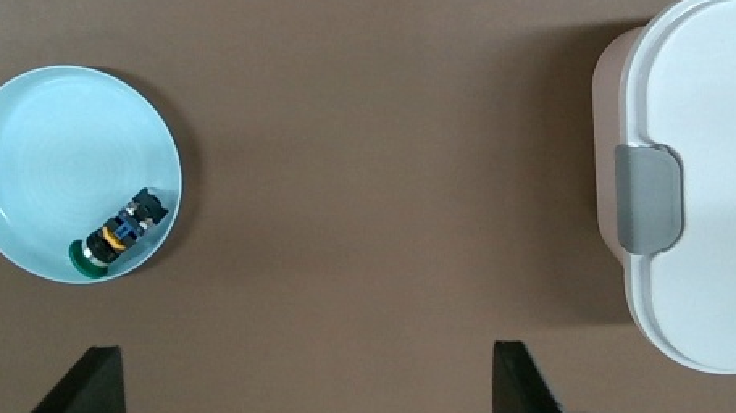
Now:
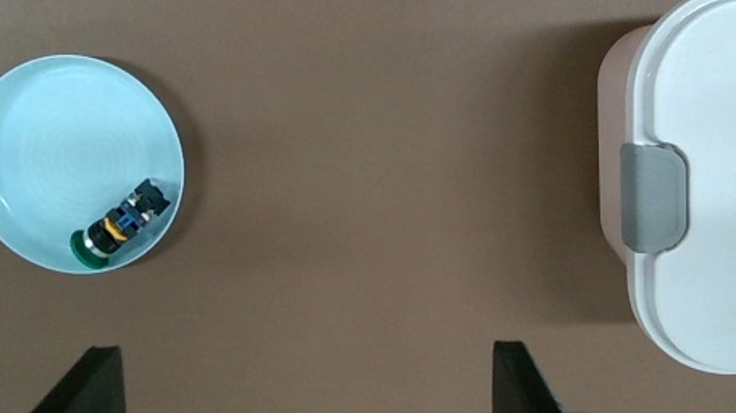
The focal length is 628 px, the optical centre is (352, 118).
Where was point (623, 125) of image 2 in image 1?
[617, 126]
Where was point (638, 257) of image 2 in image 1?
[634, 258]
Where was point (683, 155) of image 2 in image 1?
[677, 156]
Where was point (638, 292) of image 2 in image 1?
[635, 293]
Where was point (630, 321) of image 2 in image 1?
[628, 322]
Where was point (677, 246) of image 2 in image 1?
[672, 246]
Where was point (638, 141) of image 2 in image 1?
[632, 142]
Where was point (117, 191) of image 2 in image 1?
[114, 200]
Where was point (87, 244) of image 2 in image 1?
[86, 254]
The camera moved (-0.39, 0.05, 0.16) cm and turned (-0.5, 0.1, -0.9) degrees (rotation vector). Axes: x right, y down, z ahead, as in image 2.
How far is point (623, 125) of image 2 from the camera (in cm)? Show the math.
Same point in image 1: (617, 126)
Lens distortion: small
Without the rotation = (617, 126) rotated by (0.5, -0.1, 0.9) degrees = (616, 125)
Parallax in x = 616 - 623 = -7 px, too small to triangulate
Depth by eye ≈ 37.4 cm
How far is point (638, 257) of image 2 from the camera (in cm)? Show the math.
Same point in image 1: (634, 258)
Lens distortion: small
Without the rotation = (634, 258) rotated by (0.5, -0.1, 0.9) degrees = (630, 257)
Parallax in x = 630 - 638 = -8 px, too small to triangulate
Depth by eye ≈ 37.2 cm
